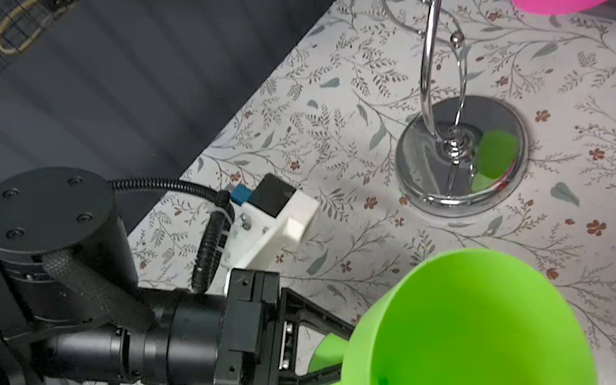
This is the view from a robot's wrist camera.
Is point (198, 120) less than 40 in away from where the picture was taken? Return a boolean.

true

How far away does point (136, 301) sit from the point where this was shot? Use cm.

Looks like 25 cm.

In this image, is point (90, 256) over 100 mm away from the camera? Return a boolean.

true

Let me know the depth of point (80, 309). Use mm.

About 227 mm from the camera.

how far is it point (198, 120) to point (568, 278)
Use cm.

It comes to 56 cm.

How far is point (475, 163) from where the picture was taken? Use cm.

Approximately 45 cm.

